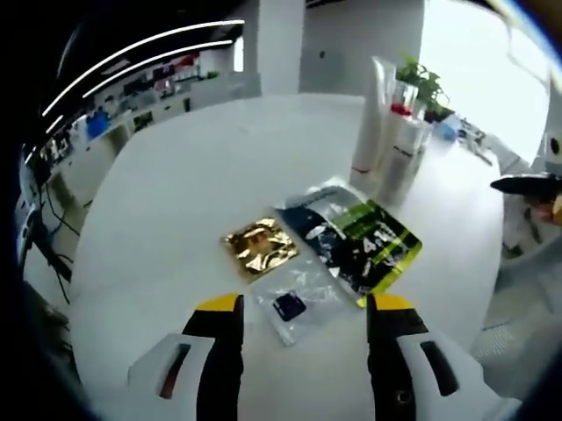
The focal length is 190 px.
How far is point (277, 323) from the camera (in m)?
0.133
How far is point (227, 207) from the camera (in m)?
0.225
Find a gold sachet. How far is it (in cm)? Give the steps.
Position in the image: (260, 247)
Edge pixels: (236, 261), (284, 231)
Size in pixels = √((284 − 236)² + (261 − 231)²) = 57 px
Actual size ≈ 6.0 cm
Depth = focal length × actual size / size in pixels = 190 × 6.0 / 57 = 20.0 cm
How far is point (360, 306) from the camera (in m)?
0.143
